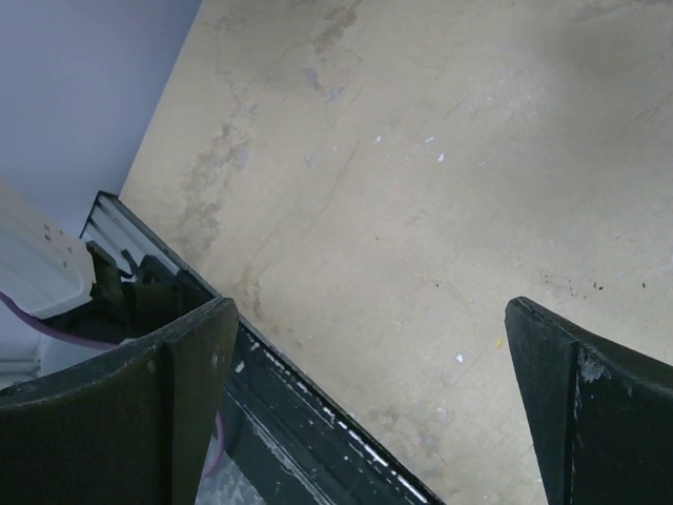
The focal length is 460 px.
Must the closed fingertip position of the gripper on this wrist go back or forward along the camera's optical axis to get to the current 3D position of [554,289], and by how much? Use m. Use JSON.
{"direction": "forward", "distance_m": 0.153}

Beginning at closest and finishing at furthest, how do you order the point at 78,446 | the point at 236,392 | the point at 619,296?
the point at 78,446 → the point at 619,296 → the point at 236,392

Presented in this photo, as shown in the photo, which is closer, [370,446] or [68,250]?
[370,446]

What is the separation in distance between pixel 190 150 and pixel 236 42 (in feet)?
0.492

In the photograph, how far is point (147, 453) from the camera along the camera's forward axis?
0.095 meters

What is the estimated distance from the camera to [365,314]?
39.8 cm

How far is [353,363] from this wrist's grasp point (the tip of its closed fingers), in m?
0.259

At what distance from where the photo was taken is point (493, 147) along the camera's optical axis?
34.9 centimetres

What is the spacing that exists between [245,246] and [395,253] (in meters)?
0.194

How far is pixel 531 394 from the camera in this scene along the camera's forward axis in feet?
0.402

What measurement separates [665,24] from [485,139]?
0.139 meters

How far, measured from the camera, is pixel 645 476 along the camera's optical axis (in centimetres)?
6.9

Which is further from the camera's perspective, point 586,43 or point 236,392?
point 236,392

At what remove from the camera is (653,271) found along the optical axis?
10.53 inches

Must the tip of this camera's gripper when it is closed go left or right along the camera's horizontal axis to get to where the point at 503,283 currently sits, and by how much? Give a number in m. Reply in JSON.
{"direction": "right", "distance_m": 0.112}

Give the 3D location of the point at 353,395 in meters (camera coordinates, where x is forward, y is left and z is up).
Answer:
(0.390, -0.016, -0.123)

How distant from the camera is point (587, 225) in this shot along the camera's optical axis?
29.7cm

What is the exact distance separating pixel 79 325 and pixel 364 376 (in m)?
0.272

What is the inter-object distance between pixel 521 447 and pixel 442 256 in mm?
151

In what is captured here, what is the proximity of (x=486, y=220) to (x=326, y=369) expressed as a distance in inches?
7.61

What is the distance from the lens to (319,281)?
0.437 meters

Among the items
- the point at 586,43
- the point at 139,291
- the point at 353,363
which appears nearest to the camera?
the point at 586,43

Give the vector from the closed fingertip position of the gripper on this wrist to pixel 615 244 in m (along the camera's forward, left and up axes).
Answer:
(0.134, -0.173, 0.023)

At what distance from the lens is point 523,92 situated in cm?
34.2

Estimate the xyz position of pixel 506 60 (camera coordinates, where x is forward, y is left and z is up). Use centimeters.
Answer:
(35.6, -13.7, 15.5)

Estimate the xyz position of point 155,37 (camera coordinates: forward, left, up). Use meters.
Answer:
(0.673, 0.258, 0.308)
